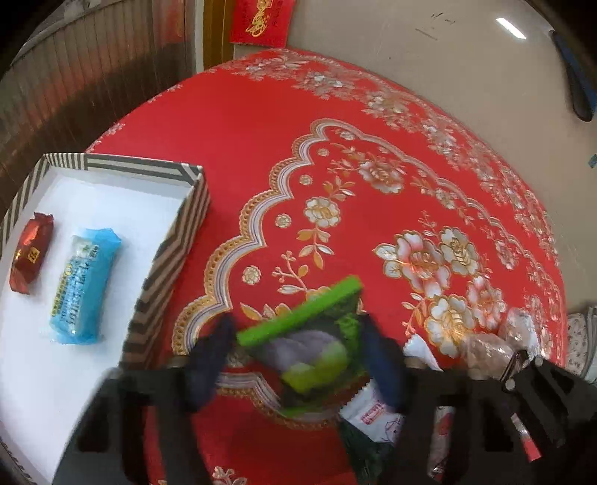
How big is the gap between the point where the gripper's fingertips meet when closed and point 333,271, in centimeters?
4.0

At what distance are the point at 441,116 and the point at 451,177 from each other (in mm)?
236

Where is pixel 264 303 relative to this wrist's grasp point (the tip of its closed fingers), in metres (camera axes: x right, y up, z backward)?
(-0.018, 0.007, -0.002)

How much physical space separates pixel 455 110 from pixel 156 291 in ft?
2.026

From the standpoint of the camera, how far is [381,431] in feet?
0.296

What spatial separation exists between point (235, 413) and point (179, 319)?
6.3 centimetres

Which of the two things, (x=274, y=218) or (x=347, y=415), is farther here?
(x=274, y=218)

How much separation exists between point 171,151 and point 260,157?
0.277ft

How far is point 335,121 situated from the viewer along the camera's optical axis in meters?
0.227

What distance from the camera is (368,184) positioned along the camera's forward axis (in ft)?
0.623

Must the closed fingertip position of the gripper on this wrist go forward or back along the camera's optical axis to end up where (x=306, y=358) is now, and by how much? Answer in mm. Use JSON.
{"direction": "back", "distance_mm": 40}

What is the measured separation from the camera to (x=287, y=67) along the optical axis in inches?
11.52

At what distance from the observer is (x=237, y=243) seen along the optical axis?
14.5 cm

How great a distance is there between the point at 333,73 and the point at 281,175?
0.307 metres

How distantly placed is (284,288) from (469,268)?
17.9 centimetres

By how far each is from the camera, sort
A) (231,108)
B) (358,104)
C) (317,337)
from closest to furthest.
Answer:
(317,337) < (231,108) < (358,104)

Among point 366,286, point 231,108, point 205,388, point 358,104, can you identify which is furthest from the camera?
point 358,104

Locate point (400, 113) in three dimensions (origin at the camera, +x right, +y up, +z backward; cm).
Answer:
(16.6, 22.5, -28.0)

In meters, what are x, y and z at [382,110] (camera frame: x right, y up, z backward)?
(0.129, 0.217, -0.270)

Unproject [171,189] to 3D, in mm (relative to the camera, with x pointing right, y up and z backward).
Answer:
(-85, 47, -137)

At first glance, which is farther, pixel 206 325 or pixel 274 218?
pixel 274 218

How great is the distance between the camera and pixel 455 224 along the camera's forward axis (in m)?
0.196

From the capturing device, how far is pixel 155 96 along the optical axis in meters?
0.211

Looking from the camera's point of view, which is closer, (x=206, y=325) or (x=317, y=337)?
(x=317, y=337)

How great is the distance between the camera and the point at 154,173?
0.125 meters

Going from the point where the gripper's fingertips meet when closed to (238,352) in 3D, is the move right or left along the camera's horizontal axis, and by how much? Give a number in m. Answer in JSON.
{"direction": "left", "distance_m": 0.032}

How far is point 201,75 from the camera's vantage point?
0.247 metres
